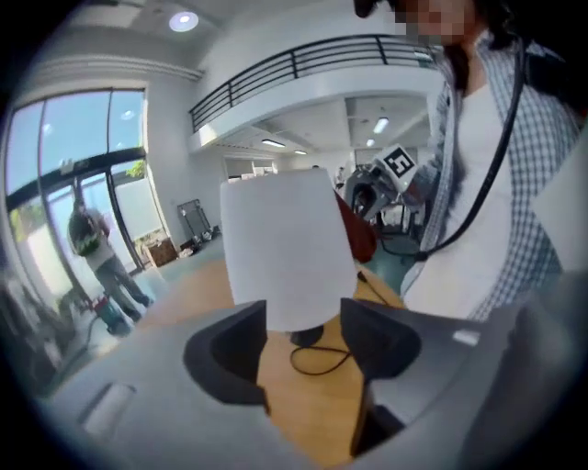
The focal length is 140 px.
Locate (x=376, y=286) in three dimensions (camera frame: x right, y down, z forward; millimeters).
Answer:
(246, 170, 387)

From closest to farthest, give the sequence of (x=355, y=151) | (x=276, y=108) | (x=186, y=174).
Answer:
1. (x=276, y=108)
2. (x=186, y=174)
3. (x=355, y=151)

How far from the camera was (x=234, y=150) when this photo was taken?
3814 millimetres

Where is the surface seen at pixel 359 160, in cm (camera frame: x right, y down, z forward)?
(246.8, -296.9, 491.5)

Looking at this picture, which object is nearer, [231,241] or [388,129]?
[231,241]

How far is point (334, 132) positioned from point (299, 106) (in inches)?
76.85

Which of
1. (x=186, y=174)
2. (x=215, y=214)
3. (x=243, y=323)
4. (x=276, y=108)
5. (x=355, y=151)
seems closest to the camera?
(x=243, y=323)

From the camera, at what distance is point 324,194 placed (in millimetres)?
155

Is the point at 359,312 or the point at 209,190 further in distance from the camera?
the point at 209,190

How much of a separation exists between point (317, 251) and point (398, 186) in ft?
0.761

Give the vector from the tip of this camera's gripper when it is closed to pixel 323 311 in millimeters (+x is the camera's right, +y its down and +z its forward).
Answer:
(21, 37, 34)

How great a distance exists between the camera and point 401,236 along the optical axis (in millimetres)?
1913

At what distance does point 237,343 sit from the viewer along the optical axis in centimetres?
5.2

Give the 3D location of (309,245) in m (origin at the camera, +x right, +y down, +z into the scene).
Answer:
(0.011, 0.013, 0.143)

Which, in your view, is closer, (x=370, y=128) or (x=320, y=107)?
(x=320, y=107)

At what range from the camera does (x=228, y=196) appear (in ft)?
0.479

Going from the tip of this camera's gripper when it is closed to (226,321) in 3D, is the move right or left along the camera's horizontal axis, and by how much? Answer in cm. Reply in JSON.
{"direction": "left", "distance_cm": 4.1}

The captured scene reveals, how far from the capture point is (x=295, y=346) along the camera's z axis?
0.279 metres

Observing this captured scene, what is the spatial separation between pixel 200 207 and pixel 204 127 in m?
1.936

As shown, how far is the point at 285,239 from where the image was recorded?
0.456 feet

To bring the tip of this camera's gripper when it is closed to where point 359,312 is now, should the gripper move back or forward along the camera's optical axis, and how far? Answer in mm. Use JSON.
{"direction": "back", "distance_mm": 43}

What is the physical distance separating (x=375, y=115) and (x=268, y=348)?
149.28 inches

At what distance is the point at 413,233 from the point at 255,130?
3609 mm

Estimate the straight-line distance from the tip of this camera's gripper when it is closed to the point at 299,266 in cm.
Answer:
3.7

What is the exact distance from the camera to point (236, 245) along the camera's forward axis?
14.4 centimetres

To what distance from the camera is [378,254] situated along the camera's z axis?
5.368 feet

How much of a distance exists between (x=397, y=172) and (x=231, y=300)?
1.990 ft
